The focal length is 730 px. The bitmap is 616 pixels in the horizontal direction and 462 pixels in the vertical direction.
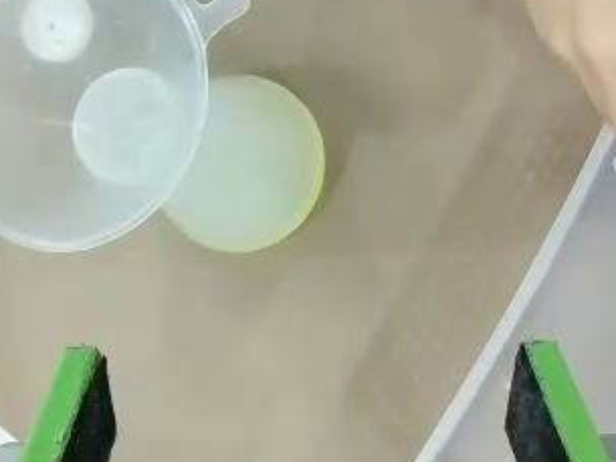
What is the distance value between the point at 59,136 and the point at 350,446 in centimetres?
25.5

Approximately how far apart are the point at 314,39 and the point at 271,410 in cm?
22.6

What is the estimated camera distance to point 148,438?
0.449 m

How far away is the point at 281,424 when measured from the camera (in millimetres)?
432

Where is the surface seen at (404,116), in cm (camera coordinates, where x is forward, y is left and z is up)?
(42.0, -5.7, 6.7)

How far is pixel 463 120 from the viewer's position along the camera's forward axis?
0.414 meters

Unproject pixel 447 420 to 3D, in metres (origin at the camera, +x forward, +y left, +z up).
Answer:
(0.347, -0.068, -0.093)

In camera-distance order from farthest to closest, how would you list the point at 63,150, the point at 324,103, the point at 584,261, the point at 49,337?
the point at 49,337
the point at 324,103
the point at 584,261
the point at 63,150

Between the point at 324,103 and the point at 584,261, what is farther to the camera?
the point at 324,103

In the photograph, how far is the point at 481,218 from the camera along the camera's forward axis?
410 mm

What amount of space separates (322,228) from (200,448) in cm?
15.8

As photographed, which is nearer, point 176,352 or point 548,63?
point 548,63

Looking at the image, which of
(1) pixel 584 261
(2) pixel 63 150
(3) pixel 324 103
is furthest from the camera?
(3) pixel 324 103

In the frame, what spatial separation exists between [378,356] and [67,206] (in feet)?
0.746

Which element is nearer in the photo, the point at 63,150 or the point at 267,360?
the point at 63,150

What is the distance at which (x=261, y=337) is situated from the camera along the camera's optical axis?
0.435 meters

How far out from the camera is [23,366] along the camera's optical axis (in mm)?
469

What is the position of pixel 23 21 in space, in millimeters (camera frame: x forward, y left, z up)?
(240, 102, 74)

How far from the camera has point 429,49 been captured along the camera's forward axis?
418 mm

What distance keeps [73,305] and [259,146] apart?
16.5 centimetres

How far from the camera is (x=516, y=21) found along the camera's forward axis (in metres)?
0.408

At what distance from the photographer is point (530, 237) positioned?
404mm

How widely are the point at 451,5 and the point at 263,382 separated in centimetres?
25.3
